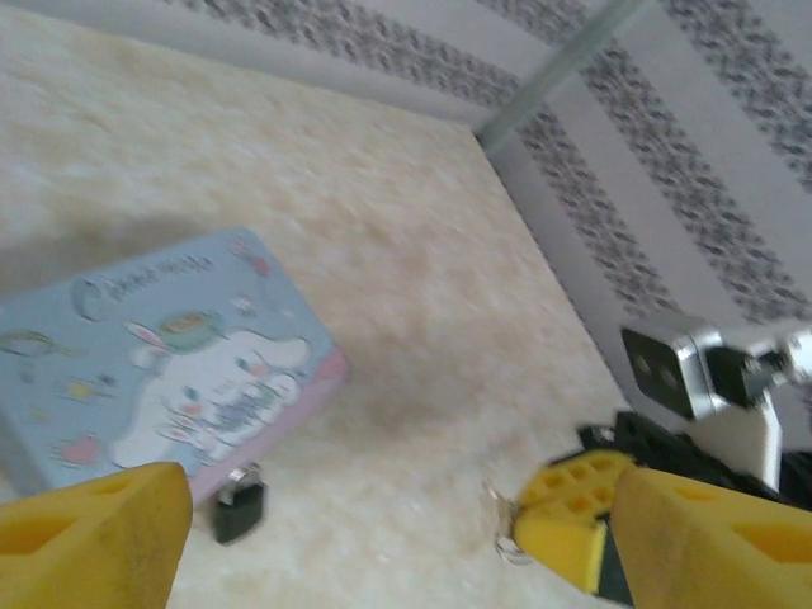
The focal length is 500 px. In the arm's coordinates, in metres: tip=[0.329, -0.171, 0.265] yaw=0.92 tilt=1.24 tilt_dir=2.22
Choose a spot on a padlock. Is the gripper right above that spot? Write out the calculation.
Padlock: pixel (239, 504)
Going straight down, the gripper lands: below the picture
Gap right in the picture: about 0.049 m
Gap up in the picture: about 0.065 m
Picture right, in the arm's axes = (cos(yaw), sin(yaw)) = (cos(0.92), sin(0.92)) = (0.606, 0.796)
Picture up, in the arm's axes = (-sin(yaw), cos(yaw)) = (-0.796, 0.606)
Move = gap right * picture right + gap up * picture up = 0.049 * (0.606, 0.796) + 0.065 * (-0.796, 0.606) = (-0.022, 0.078) m
Goal = tip + move = (0.329, -0.171) + (-0.022, 0.078) = (0.307, -0.093) m
Distance to move = sqrt((-0.022)^2 + 0.078^2) = 0.081 m
Lined up (within 0.02 m)? 0.081 >= 0.02, so no
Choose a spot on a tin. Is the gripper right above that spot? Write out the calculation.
Tin: pixel (166, 368)
Going straight down, the gripper lands: below the picture
Gap right in the picture: about -0.021 m
Gap up in the picture: about 0.107 m
Picture right, in the arm's axes = (cos(yaw), sin(yaw)) = (cos(0.92), sin(0.92)) = (0.606, 0.796)
Picture up, in the arm's axes = (-sin(yaw), cos(yaw)) = (-0.796, 0.606)
Move = gap right * picture right + gap up * picture up = -0.021 * (0.606, 0.796) + 0.107 * (-0.796, 0.606) = (-0.098, 0.048) m
Goal = tip + move = (0.329, -0.171) + (-0.098, 0.048) = (0.231, -0.123) m
Distance to move = sqrt((-0.098)^2 + 0.048^2) = 0.109 m
Lined up (within 0.02 m)? 0.109 >= 0.02, so no
